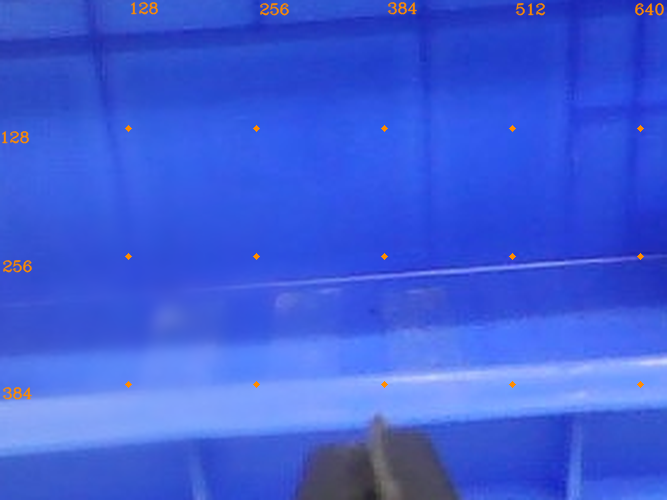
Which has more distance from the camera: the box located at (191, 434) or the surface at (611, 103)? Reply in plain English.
Comparing the surface at (611, 103) with the box located at (191, 434), the object at greater depth is the surface at (611, 103).
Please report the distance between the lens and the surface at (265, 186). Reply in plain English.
Relative to the camera, the surface at (265, 186) sits at a depth of 51.9 cm.
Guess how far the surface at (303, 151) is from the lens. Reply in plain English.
The camera is separated from the surface at (303, 151) by 51.0 cm.
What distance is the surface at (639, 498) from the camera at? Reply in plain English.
Relative to the camera, the surface at (639, 498) sits at a depth of 21.6 cm.
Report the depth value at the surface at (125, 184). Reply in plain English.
The surface at (125, 184) lies at roughly 51.6 cm from the camera.
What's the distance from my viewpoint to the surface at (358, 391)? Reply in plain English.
The surface at (358, 391) lies at roughly 21.0 cm from the camera.
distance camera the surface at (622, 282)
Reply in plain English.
In camera coordinates, the surface at (622, 282) has a depth of 52.5 cm.
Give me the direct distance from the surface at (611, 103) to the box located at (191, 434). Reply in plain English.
A straight line from the surface at (611, 103) to the box located at (191, 434) would be 34.4 cm long.
